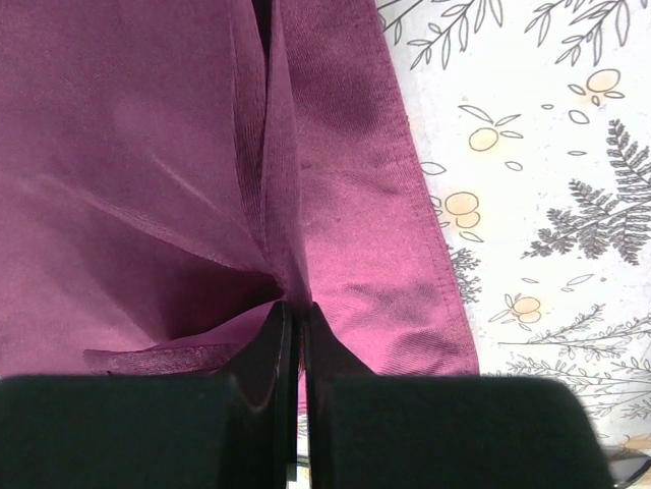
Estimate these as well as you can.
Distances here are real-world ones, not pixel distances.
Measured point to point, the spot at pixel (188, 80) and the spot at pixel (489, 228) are 4.4 in apart.
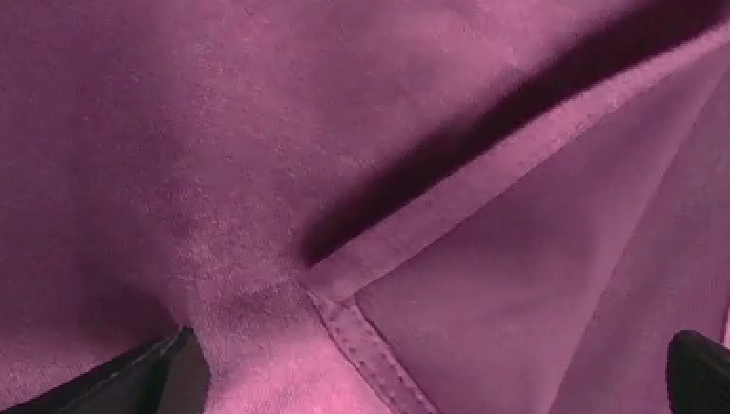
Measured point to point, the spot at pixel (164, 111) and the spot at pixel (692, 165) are 4.5 in apart.
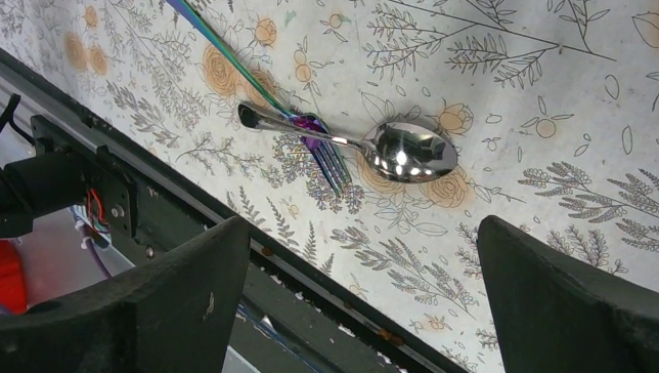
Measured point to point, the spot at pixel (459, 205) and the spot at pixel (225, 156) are 7.8 in apart.
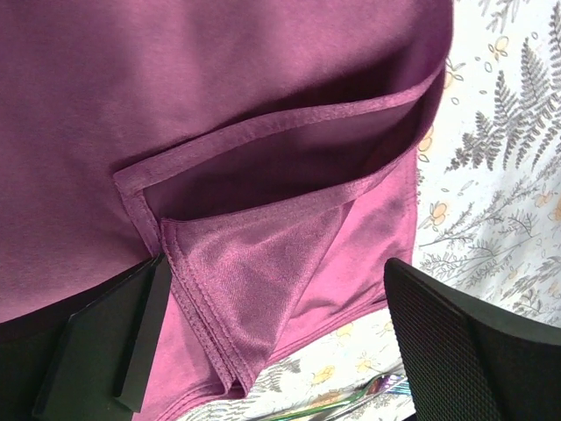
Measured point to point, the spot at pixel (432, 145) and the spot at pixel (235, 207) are 4.2 in apart.
